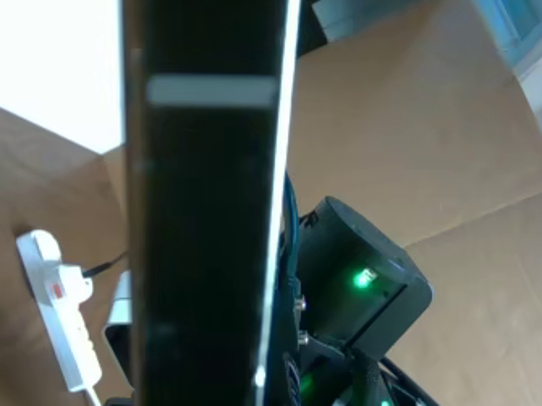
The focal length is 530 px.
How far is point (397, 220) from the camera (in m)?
0.94
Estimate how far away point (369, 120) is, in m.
0.95
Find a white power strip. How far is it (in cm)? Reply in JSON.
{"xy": [62, 287], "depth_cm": 63.1}
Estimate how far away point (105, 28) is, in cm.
69.0
